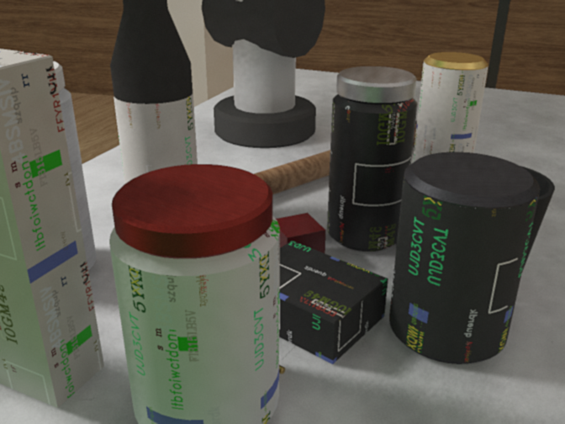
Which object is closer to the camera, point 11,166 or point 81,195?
point 11,166

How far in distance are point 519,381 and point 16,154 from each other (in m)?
0.291

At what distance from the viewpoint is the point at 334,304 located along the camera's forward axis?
0.349 meters

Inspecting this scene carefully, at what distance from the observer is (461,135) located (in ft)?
1.633

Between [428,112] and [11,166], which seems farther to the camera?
[428,112]

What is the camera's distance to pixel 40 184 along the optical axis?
0.274m

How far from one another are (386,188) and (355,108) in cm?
6.5

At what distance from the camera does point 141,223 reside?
0.239 metres

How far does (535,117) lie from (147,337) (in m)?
0.696

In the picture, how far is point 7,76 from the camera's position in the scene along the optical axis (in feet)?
0.808

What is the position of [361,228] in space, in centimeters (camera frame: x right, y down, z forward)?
(6.1, 1.3, 45.2)

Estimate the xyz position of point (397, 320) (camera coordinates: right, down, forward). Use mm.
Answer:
(71, 67, 360)

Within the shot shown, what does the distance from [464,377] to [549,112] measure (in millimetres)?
597

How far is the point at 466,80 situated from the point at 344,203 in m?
0.146

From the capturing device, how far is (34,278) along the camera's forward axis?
28.2 cm

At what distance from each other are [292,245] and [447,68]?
7.87 inches

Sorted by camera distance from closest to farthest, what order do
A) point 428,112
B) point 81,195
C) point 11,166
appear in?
point 11,166 → point 81,195 → point 428,112

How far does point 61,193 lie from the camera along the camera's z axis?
28.7cm

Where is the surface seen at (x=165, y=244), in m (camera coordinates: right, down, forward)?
(-0.047, 0.013, 0.237)

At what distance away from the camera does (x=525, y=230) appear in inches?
12.39

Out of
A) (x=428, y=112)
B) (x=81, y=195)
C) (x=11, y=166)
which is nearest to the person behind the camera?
(x=11, y=166)

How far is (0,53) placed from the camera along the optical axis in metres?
0.268
